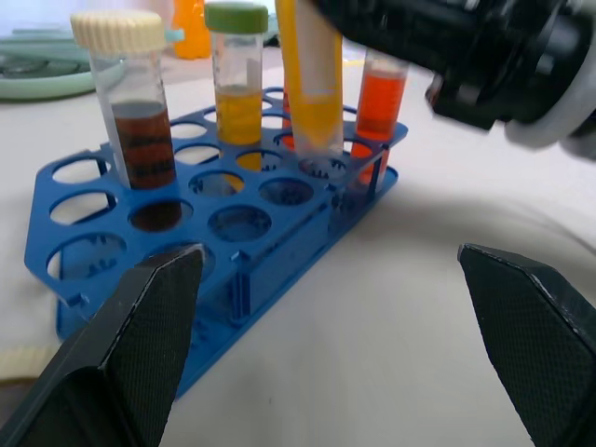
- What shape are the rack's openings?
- The openings in the rack are round.
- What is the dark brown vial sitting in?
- A blue rack
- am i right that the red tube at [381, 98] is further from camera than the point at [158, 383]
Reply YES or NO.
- YES.
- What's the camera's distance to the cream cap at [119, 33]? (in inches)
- It's 6 inches away.
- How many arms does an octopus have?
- Eight
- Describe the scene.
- A blue rack with round holes stands on a pale tabletop, holding capped clear tubes of coloured liquid. A dark robotic gripper reaches in from the upper right near a yellow tube, and two black fingers show at the lower edges. Some pale green items sit in the background at the upper left.
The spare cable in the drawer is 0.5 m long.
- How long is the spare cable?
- 0.5 m
